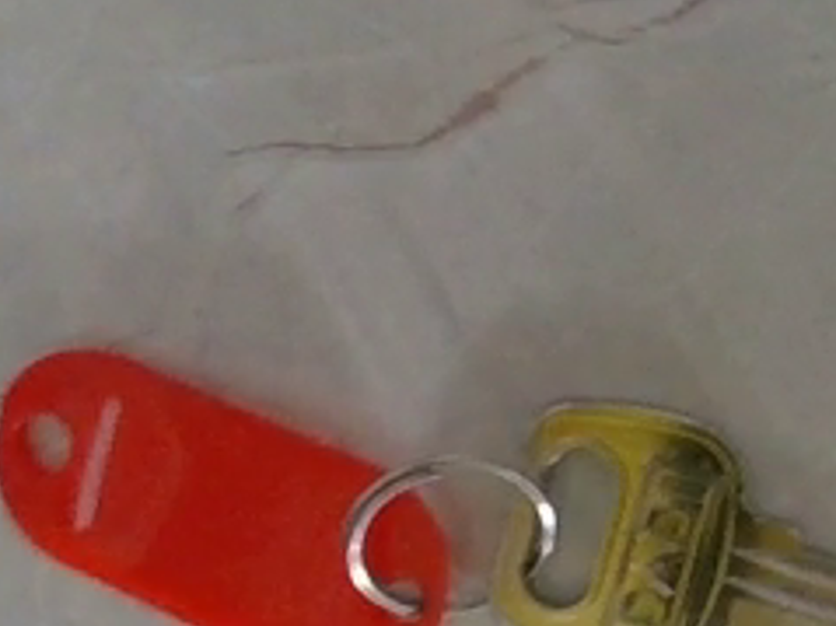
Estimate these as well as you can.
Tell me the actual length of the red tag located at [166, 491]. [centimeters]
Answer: 4.8 centimeters
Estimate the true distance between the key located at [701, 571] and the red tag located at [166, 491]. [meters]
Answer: 0.051 meters
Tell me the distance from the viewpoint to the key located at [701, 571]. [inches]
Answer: 4.7 inches
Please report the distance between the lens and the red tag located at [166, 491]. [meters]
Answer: 0.132 meters
